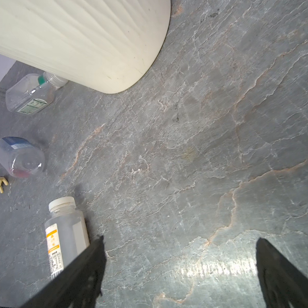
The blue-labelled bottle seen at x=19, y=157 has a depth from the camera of 43 cm.
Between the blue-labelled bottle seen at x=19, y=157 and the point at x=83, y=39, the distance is 33 cm.
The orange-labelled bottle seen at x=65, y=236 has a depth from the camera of 31 cm.
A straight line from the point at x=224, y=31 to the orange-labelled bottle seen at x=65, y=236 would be 37 cm long.
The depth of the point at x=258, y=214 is 18 cm.
